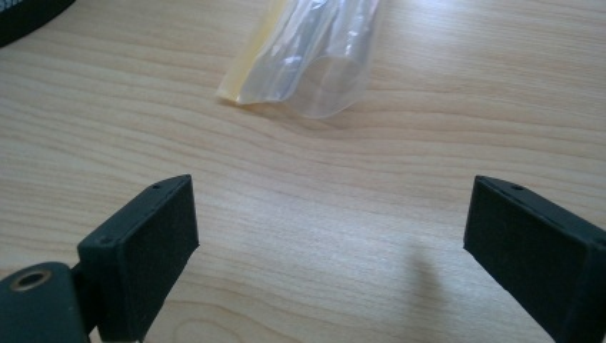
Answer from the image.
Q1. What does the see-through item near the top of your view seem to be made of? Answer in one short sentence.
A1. It seems to be made of clear plastic.

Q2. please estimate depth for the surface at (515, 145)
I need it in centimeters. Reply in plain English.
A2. The camera sees the surface at (515, 145) at a depth of 13.9 cm.

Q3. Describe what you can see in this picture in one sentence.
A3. My two dark gripper fingers are open above a light wood-grain surface, with a clear, shiny plastic item lying near the top and part of a black object in the upper left corner.

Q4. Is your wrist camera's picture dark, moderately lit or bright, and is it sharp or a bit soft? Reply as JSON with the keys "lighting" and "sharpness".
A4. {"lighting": "moderately lit", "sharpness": "a bit soft"}

